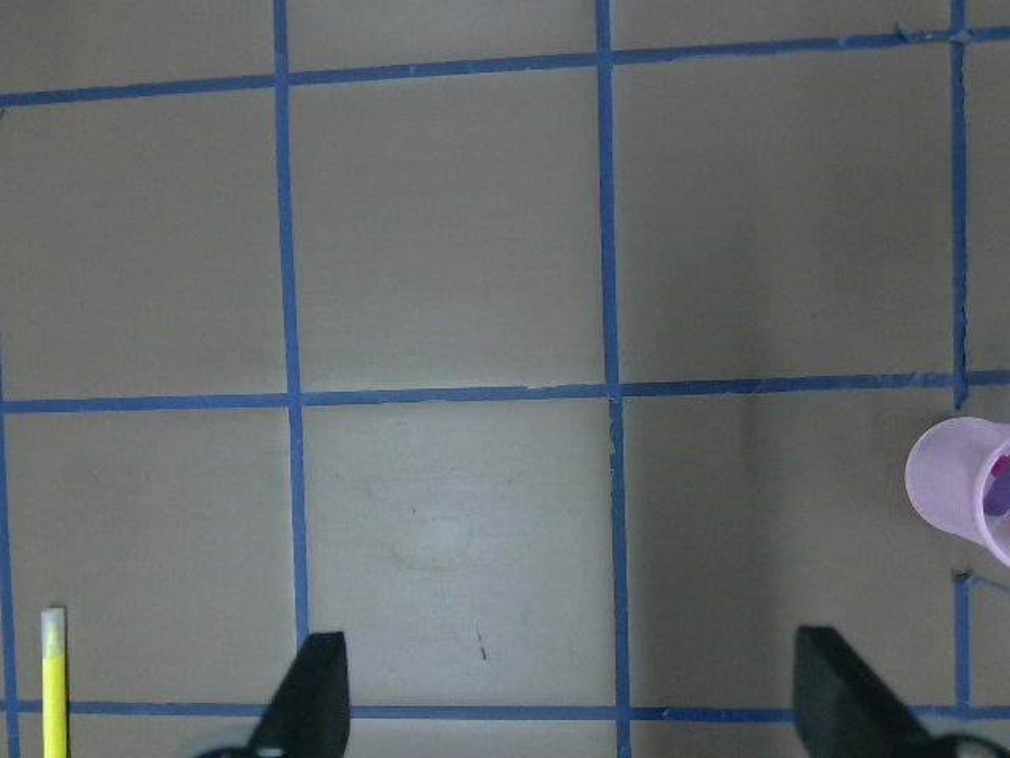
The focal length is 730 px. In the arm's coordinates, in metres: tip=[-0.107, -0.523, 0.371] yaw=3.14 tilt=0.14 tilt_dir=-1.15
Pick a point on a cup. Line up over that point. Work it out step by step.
Cup: pixel (955, 472)
Going straight down, the gripper lands at: (561, 466)
Offset right in the image ≈ 0.241 m
Offset up in the image ≈ -0.001 m
Image right, in the arm's axes = (cos(yaw), sin(yaw)) = (cos(3.14), sin(3.14)) = (-1.000, 0.002)
Image up, in the arm's axes = (-sin(yaw), cos(yaw)) = (-0.002, -1.000)
Move = offset right × image right + offset up × image up = 0.241 × (-1.000, 0.002) + (-0.001) × (-0.002, -1.000) = (-0.241, 0.001) m
Goal = tip + move = (-0.107, -0.523) + (-0.241, 0.001) = (-0.348, -0.522) m
Length of the move = √((-0.241)² + 0.001²) = 0.241 m
Lined up to begin with (within 0.02 m)? 0.241 ≥ 0.02, so no
